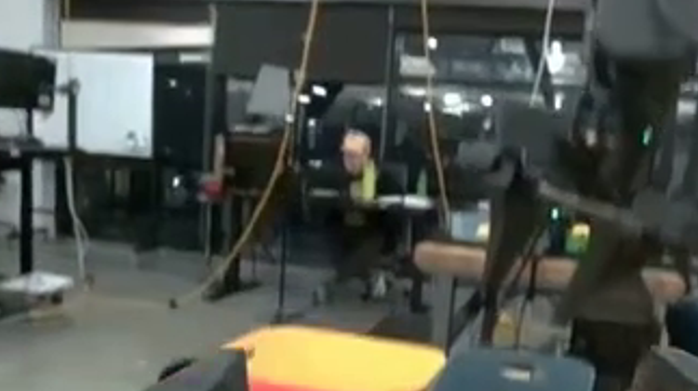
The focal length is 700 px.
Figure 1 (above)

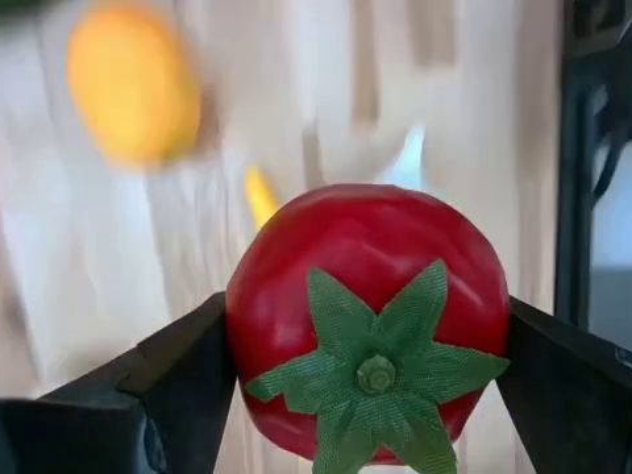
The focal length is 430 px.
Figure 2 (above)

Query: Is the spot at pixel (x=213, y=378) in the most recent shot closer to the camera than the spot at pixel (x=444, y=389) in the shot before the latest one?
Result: yes
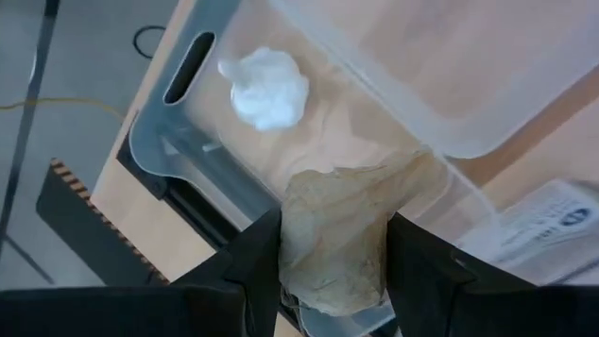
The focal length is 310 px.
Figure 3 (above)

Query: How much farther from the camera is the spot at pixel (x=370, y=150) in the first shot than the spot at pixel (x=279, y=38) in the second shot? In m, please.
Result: 4.32 m
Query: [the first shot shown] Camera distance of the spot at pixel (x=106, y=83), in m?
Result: 4.94 m
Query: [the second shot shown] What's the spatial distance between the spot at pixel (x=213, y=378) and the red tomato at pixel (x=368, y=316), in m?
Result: 0.03 m
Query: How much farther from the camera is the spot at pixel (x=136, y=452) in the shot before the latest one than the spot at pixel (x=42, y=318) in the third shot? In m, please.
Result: 0.02 m
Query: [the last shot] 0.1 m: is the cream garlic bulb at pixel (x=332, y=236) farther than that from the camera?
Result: no
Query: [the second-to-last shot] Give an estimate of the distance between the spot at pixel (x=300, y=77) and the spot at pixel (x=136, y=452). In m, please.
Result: 0.20 m
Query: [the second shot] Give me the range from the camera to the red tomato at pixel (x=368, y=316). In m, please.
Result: 0.08 m
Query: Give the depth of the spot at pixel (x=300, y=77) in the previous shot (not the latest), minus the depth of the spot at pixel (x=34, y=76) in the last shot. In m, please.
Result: -1.38 m
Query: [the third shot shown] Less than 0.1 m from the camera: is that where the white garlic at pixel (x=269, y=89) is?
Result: no
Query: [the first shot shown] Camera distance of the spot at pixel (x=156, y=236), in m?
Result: 5.19 m
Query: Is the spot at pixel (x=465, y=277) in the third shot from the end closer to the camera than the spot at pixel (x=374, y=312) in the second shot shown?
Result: no
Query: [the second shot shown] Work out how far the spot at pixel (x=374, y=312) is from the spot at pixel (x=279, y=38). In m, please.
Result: 0.19 m
